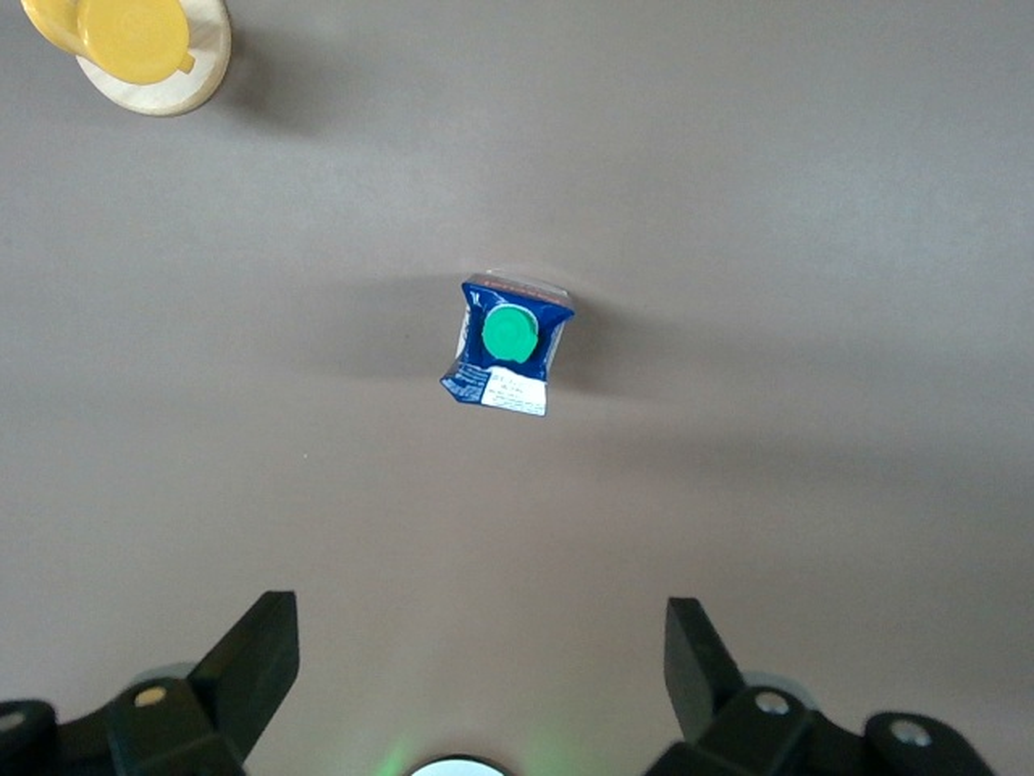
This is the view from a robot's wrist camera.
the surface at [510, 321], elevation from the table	8.0 in
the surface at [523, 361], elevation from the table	8.1 in
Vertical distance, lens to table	22.5 in
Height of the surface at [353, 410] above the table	0.0 in
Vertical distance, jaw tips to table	16.8 in
